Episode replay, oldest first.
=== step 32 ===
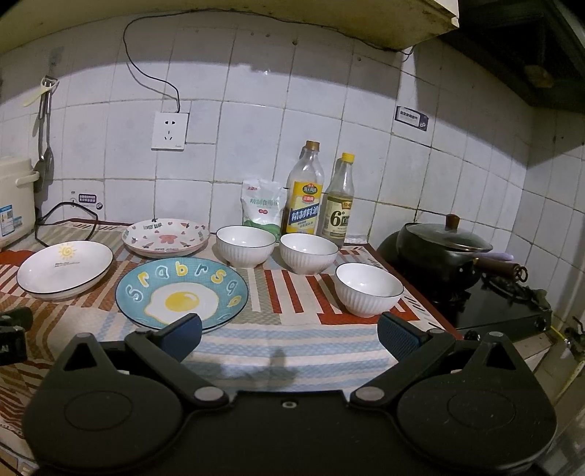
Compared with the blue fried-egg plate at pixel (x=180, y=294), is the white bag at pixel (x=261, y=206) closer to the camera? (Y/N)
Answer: N
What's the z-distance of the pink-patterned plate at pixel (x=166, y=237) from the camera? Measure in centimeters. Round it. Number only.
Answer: 60
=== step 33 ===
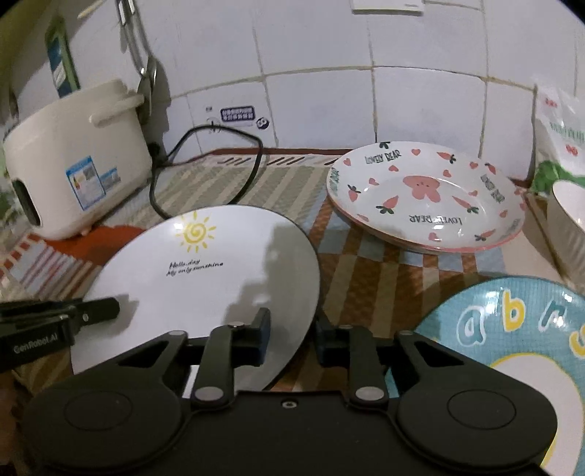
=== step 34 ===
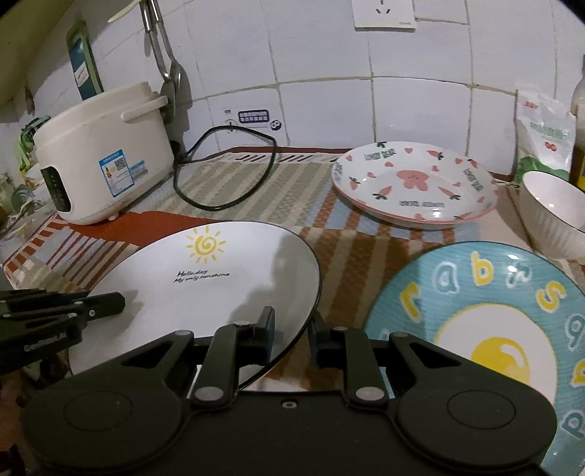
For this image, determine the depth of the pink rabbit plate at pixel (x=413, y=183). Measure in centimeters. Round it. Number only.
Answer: 31
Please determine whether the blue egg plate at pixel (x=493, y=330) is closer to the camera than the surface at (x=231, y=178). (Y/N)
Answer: Y
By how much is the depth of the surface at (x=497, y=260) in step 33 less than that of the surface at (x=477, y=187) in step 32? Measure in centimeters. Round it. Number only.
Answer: 62
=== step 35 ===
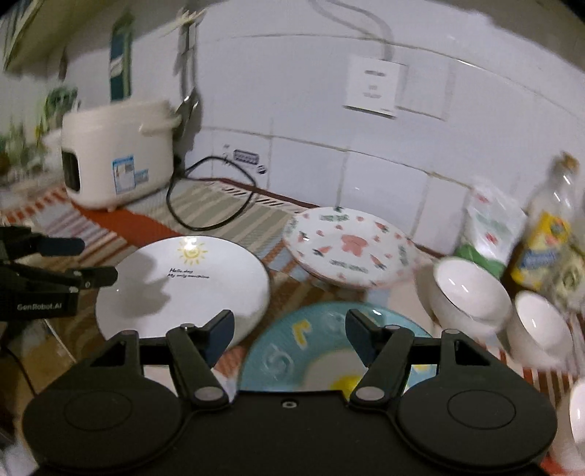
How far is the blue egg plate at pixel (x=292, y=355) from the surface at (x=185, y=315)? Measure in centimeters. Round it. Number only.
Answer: 12
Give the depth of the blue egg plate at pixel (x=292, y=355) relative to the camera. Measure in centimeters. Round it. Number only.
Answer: 25
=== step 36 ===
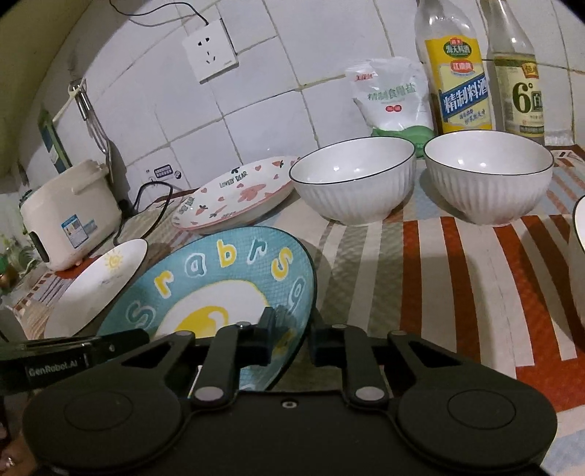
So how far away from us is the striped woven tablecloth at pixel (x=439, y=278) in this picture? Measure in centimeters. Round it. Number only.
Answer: 16
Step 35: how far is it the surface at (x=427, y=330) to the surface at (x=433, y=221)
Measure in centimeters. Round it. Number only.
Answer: 22
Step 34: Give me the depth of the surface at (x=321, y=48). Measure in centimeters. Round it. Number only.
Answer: 32
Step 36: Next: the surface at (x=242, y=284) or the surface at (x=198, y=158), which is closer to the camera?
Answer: surface at (x=242, y=284)
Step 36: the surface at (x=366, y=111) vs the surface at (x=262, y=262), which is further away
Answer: surface at (x=366, y=111)
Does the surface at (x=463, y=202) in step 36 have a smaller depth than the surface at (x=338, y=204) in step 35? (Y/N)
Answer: Y
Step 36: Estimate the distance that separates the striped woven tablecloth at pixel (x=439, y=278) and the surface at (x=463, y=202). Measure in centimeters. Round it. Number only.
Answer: 6
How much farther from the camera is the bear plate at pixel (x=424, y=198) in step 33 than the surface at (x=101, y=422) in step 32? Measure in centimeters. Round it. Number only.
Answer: 21
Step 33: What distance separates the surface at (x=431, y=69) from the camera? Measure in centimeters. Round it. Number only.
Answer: 24
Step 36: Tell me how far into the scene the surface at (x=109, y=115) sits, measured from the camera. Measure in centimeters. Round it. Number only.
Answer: 50
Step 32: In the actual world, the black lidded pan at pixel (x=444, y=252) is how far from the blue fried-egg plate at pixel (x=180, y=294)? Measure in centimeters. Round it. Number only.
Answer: 55
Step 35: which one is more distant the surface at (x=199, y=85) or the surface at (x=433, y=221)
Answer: surface at (x=199, y=85)
